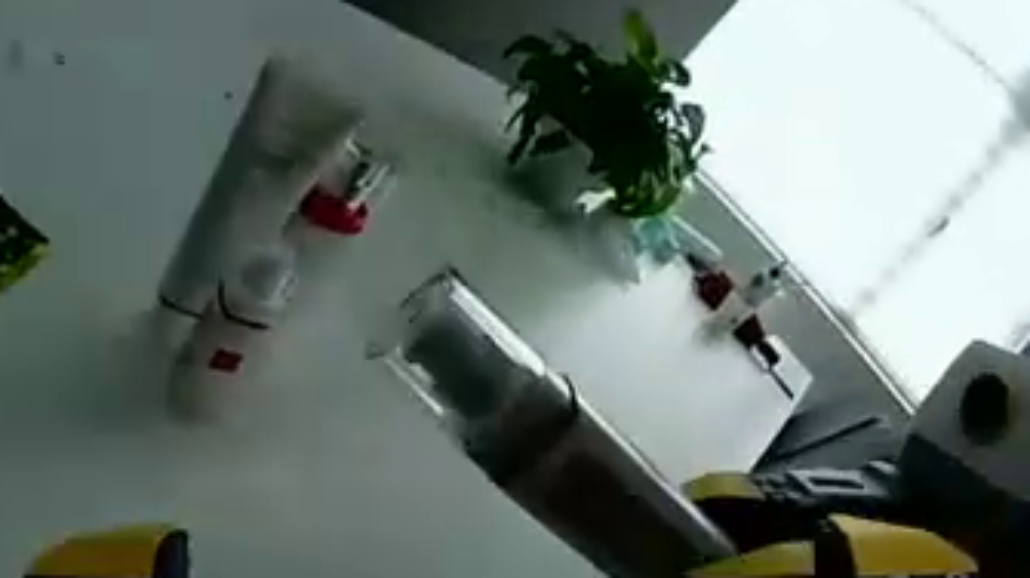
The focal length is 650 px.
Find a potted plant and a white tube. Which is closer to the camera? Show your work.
Potted plant: pixel (607, 127), depth ≈ 108.2 cm
White tube: pixel (293, 127), depth ≈ 29.5 cm
Depths: 29.5 < 108.2
Closer: white tube
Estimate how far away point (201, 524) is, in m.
0.274
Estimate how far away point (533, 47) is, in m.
1.118
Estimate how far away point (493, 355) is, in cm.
13.3
